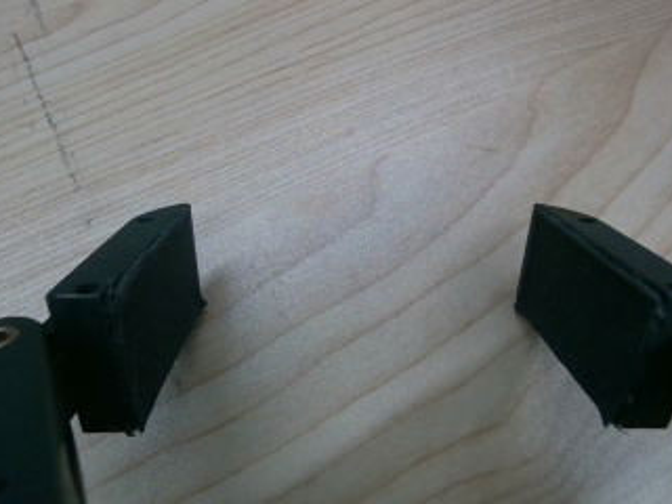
Query: What's the z-distance of the spot at (387,467) from the camera (inches)? Digits only.
Result: 3.5
Query: What distance is the spot at (24,213) from the camera at (inches)? Digits only.
Result: 4.4
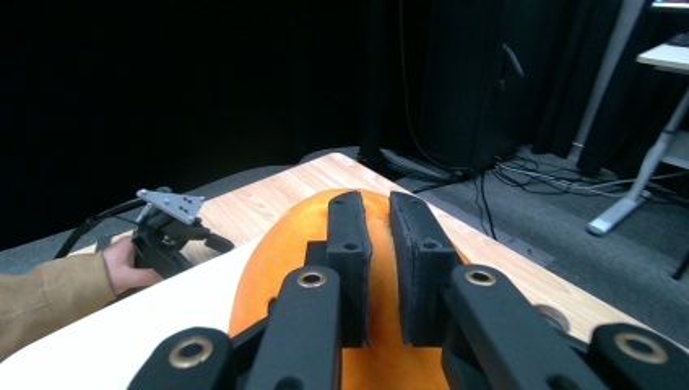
Query: What's the z-distance of the spot at (631,176) from the camera (inches)? Digits only.
Result: 72.3
Query: What distance is the spot at (598,90) from the camera at (inches)? Digits only.
Result: 73.2
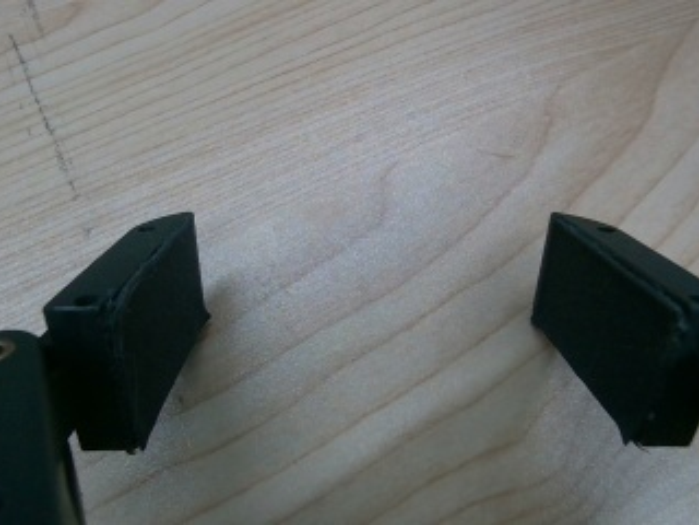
Query: What's the z-distance of the spot at (529,447) from the camera (inches)? Digits only.
Result: 3.7
Query: What distance is the spot at (501,438) from the camera at (inches)? Digits only.
Result: 3.7
